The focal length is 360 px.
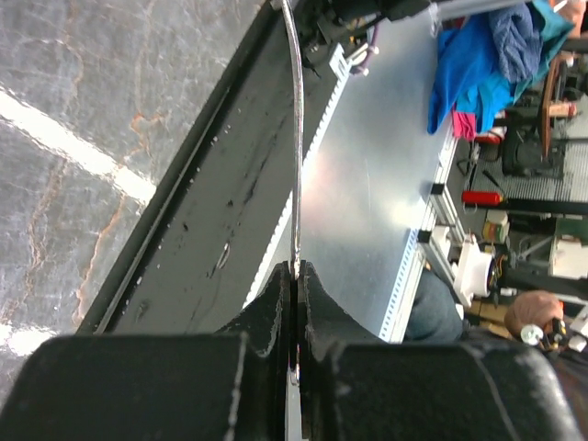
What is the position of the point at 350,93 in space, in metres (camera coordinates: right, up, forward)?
(0.068, 0.172, 0.479)

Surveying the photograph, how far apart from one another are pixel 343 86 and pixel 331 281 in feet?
0.843

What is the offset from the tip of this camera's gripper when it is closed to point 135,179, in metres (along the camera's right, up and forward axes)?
(-0.119, 0.050, 0.115)

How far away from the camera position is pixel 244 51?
1.100 ft

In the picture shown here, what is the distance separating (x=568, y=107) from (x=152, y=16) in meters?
3.451

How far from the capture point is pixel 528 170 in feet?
11.634

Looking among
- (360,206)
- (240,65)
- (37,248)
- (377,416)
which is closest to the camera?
(377,416)

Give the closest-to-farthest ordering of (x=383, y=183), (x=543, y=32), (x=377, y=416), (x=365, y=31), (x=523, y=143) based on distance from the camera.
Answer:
(x=377, y=416)
(x=365, y=31)
(x=383, y=183)
(x=543, y=32)
(x=523, y=143)

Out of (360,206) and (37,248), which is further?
(360,206)

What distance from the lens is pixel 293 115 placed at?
1.278 ft

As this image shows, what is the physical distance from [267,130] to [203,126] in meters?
0.076

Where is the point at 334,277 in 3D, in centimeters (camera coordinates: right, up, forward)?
(4.9, -7.7, 49.5)

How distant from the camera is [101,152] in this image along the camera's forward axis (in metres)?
0.244

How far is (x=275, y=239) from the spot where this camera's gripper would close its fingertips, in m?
0.242

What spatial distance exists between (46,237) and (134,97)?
112 mm

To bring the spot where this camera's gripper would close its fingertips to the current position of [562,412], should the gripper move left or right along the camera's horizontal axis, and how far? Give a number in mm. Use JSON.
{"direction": "right", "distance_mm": 24}

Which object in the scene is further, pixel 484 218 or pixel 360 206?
pixel 484 218

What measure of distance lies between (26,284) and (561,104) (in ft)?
11.703

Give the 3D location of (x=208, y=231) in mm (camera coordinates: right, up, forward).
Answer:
(-81, -9, 320)

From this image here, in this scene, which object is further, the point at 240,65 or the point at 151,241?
the point at 240,65

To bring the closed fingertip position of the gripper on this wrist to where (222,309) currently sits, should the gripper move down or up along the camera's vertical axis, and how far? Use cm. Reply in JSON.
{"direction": "down", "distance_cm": 6.4}

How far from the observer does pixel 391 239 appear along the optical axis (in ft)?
2.076

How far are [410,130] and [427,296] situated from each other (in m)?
0.386

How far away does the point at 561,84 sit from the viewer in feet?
11.037

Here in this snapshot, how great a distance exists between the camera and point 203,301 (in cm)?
32.3

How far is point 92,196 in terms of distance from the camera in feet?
0.795

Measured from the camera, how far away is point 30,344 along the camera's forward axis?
223mm
